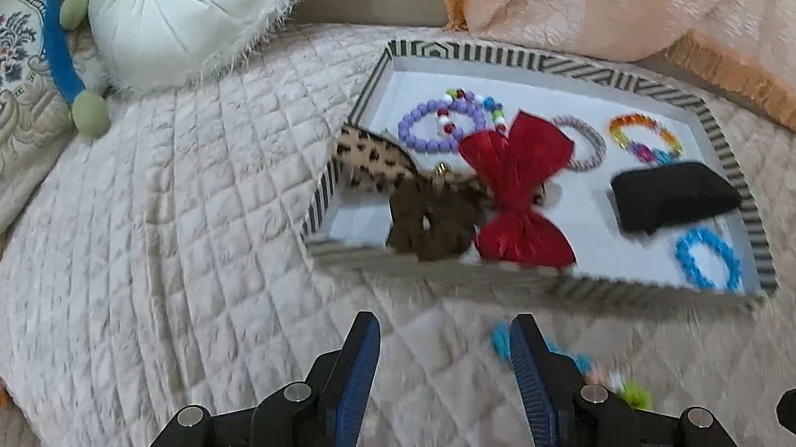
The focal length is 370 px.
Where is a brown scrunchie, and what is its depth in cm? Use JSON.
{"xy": [455, 235], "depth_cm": 18.8}
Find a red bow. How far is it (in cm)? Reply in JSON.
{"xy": [515, 164], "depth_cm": 22.3}
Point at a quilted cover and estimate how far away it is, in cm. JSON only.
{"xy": [155, 284], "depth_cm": 21.0}
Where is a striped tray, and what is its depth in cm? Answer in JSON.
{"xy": [328, 248], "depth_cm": 20.7}
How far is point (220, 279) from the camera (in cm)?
22.1
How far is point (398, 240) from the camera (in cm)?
18.7
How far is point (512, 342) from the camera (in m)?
0.116
